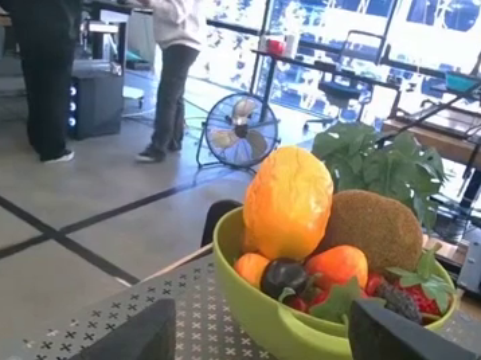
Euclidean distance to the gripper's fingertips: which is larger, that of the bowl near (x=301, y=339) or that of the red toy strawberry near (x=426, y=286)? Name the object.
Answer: red toy strawberry
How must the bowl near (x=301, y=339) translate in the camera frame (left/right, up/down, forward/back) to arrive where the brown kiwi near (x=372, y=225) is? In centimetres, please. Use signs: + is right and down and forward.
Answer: +5.5, -5.7, +6.3
